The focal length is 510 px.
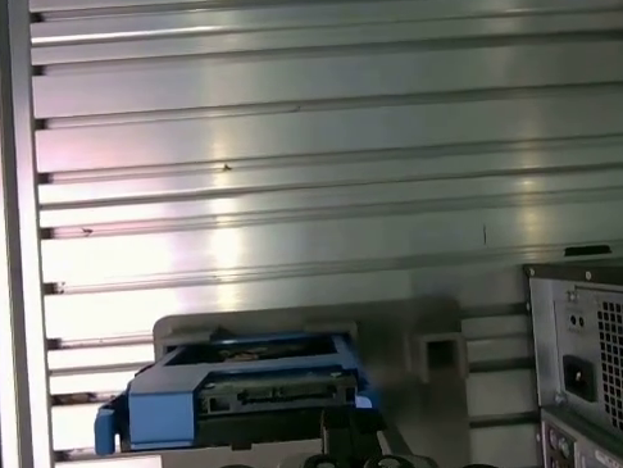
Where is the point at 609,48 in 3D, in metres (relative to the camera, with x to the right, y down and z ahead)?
(0.225, -0.141, 0.379)

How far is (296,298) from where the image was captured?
36.7cm

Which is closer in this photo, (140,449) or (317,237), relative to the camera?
(140,449)

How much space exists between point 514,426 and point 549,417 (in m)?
0.030

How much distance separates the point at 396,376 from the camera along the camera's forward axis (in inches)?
14.12

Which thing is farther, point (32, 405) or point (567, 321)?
point (32, 405)

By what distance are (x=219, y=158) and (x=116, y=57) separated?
0.108 meters

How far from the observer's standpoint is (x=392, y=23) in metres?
0.377

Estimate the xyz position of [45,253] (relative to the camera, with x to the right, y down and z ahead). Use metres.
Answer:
(-0.192, 0.014, 0.367)

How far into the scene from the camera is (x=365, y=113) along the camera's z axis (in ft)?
1.228

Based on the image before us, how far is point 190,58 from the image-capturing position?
1.230 feet

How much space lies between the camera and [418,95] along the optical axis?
14.78 inches

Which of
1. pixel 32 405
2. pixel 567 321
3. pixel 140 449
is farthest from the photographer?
pixel 32 405

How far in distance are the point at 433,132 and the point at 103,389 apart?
0.303m

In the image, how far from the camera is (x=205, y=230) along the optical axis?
370 millimetres

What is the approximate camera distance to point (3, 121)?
14.54 inches

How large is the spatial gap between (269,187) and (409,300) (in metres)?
0.130

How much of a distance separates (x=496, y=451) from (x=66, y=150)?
1.253ft

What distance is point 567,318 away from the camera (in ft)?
1.110

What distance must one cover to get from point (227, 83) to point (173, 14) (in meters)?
0.066

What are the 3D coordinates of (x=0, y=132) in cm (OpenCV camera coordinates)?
(-22.5, -7.3, 36.7)

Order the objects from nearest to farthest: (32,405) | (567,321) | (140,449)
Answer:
(140,449) → (567,321) → (32,405)

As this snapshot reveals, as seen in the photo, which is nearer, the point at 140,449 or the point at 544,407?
the point at 140,449
